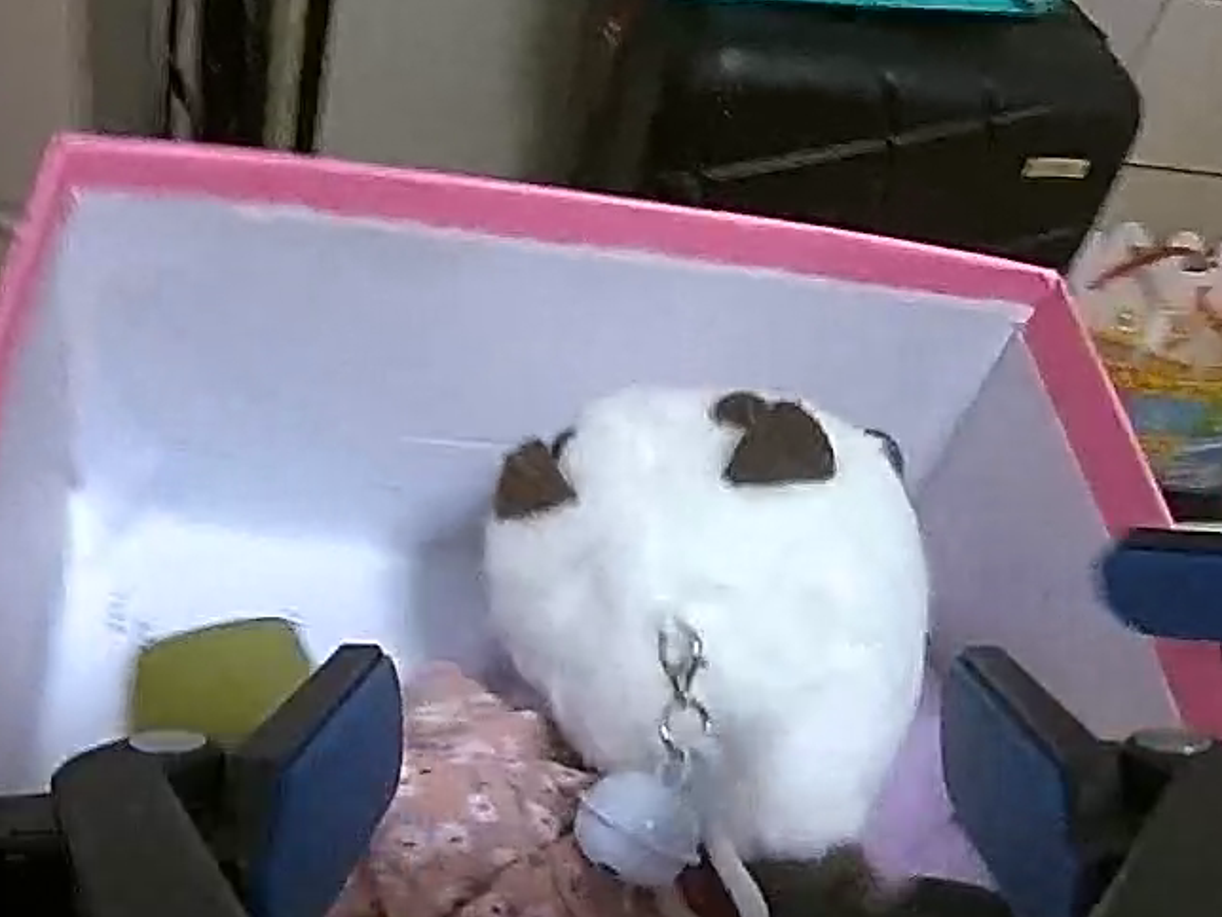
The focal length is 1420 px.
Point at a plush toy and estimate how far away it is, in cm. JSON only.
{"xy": [712, 627], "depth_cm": 22.0}
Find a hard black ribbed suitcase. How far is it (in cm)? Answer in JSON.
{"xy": [873, 114], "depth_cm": 84.3}
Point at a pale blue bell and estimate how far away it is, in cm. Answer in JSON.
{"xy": [617, 821], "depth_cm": 20.7}
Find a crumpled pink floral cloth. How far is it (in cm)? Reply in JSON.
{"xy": [503, 893], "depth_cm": 20.3}
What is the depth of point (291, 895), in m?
0.108
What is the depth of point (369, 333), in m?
0.279
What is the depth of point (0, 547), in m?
0.216
